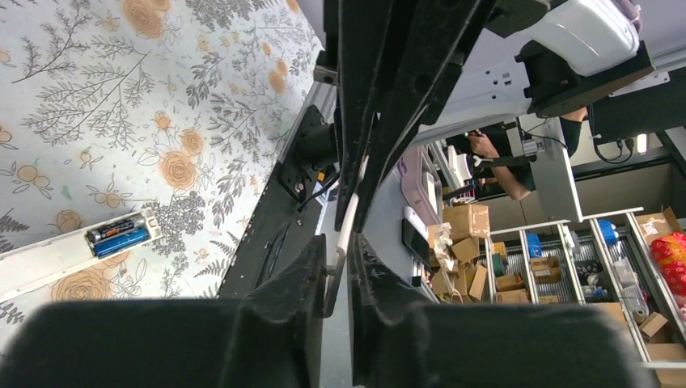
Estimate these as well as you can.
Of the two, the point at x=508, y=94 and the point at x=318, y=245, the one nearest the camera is the point at x=318, y=245.
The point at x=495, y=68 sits 44 cm from the camera.
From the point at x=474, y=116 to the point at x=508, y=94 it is 5 cm.
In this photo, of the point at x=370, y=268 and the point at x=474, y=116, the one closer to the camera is the point at x=370, y=268.
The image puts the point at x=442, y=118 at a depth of 47 cm.
